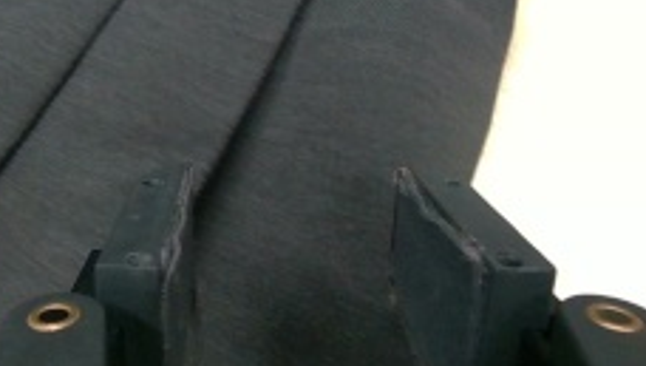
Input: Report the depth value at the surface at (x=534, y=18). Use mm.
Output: Approx. 178 mm.
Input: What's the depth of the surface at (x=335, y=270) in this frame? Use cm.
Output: Approx. 11.8 cm.
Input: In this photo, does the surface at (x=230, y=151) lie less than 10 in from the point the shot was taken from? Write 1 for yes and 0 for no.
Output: 1
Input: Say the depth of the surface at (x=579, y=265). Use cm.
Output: Approx. 14.5 cm.
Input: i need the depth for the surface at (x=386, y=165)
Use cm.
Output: Approx. 13.6 cm.
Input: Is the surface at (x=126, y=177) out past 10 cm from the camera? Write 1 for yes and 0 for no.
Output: 1
